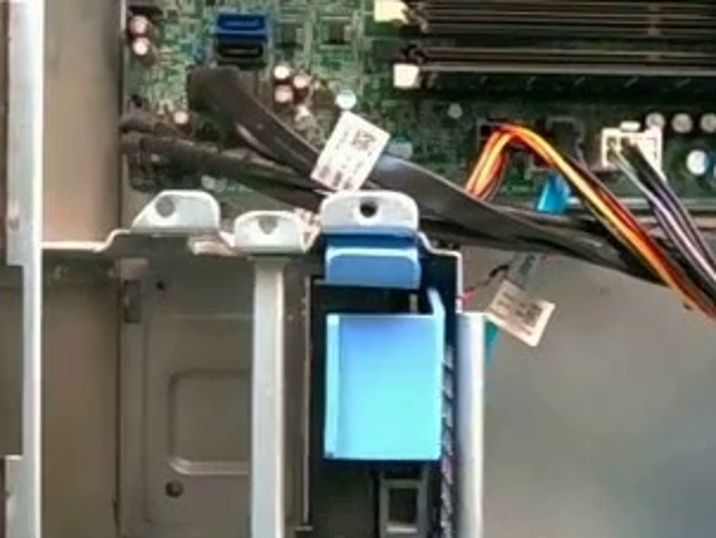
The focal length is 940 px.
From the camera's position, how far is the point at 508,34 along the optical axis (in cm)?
29.9

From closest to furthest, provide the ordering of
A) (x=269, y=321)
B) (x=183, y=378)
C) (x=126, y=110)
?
(x=269, y=321)
(x=126, y=110)
(x=183, y=378)

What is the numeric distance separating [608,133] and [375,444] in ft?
0.52

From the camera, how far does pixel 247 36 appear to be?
30.0 cm

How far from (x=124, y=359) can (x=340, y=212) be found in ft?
0.58

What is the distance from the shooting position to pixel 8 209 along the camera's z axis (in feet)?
0.51

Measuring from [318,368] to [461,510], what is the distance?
40 millimetres

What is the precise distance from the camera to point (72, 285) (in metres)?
0.26

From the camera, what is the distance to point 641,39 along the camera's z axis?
11.87 inches

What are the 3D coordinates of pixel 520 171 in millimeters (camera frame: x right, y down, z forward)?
(53, -31, 304)

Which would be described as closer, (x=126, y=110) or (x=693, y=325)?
(x=126, y=110)

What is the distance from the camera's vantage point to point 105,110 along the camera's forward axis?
28.4 cm

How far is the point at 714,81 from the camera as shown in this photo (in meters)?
0.28

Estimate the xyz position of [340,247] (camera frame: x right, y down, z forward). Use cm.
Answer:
(-0.3, -0.4, 16.8)

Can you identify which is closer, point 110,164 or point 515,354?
point 110,164

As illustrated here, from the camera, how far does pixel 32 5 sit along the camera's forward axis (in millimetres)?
157

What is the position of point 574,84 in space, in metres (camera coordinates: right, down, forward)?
(0.067, -0.057, 0.288)

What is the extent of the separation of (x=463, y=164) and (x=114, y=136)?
11.2cm

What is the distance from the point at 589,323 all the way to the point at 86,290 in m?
0.17

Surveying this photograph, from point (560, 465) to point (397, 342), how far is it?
182 millimetres

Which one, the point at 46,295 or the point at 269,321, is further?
the point at 46,295

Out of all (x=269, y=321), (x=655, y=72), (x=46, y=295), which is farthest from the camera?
(x=655, y=72)

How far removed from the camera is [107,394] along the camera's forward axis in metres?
0.30
